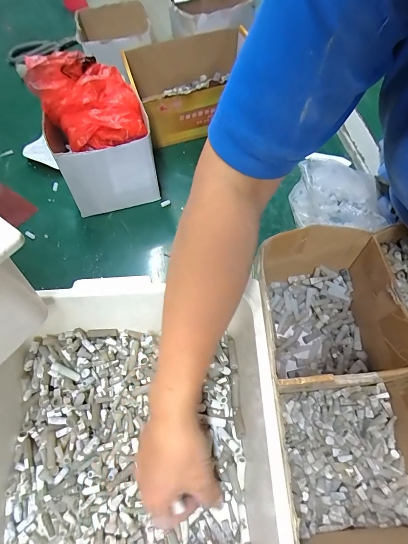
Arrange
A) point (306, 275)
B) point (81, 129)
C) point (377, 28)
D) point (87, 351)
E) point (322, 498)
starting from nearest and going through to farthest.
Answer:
1. point (377, 28)
2. point (322, 498)
3. point (87, 351)
4. point (306, 275)
5. point (81, 129)

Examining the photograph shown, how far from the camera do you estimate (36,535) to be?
0.303 meters

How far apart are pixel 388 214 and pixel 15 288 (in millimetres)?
449

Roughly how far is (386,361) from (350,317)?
6.9 cm

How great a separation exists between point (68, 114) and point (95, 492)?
449mm

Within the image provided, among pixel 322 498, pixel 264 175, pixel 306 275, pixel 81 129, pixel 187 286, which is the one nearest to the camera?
pixel 264 175

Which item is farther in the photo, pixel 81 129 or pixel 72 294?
pixel 81 129

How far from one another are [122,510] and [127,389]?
4.32 inches

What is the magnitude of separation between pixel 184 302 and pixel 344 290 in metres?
0.213

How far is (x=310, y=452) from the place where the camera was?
31.2 centimetres

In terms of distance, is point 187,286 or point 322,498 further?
point 322,498

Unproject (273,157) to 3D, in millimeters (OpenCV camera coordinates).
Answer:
(48, -80, 218)

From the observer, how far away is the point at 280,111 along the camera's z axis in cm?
19.8

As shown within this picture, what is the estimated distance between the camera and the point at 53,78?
0.412 meters

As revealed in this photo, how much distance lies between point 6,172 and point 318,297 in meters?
0.562

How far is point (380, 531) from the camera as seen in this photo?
0.280 metres

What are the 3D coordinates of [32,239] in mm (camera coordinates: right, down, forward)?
(-259, -50, 477)

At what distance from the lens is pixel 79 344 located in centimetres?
35.3

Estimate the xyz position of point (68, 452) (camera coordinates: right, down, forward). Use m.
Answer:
(-0.134, 0.179, 0.312)

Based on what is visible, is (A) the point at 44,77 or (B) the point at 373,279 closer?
(B) the point at 373,279

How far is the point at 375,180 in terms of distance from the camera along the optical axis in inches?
17.62

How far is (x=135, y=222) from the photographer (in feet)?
1.624

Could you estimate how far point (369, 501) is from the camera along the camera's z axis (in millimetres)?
291
